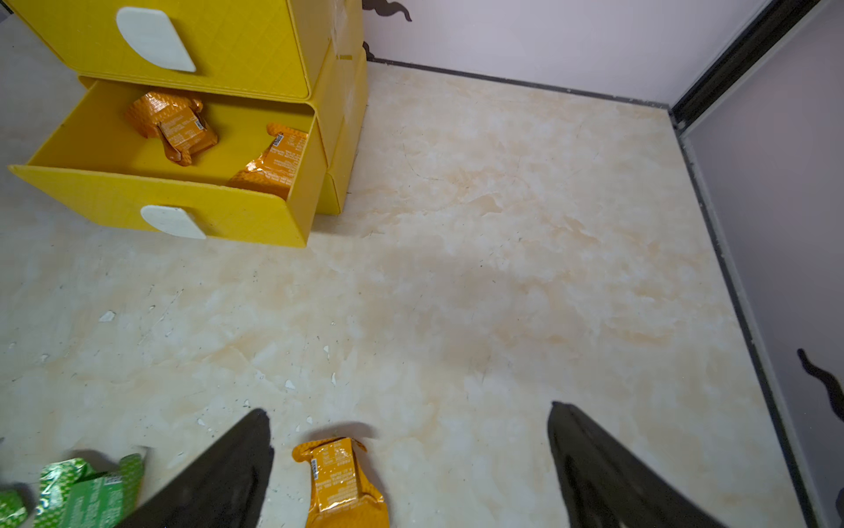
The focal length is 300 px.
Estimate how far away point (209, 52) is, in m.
0.202
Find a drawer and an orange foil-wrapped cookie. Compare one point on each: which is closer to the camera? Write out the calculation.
Drawer: pixel (101, 178), depth ≈ 19.7 cm
Orange foil-wrapped cookie: pixel (162, 114), depth ≈ 28.2 cm
Comparison: 19.7 < 28.2
Answer: drawer
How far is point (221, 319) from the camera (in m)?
0.304
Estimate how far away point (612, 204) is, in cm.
40.2
